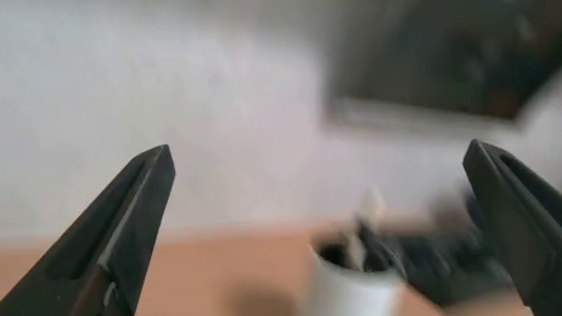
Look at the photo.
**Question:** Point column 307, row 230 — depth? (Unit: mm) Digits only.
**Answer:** 1232

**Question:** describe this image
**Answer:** A blurry view between two dark gripper fingers shows a tan surface against a pale wall, with a white container of dark items and a dark panel above it.

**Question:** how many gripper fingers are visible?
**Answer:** There are two gripper fingers visible.

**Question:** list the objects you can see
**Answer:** white cup-like container with items in it, dark screen-like panel, dark clutter, gripper fingers

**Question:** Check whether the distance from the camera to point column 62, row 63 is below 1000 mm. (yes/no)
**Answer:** Yes.

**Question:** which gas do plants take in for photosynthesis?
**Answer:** carbon dioxide

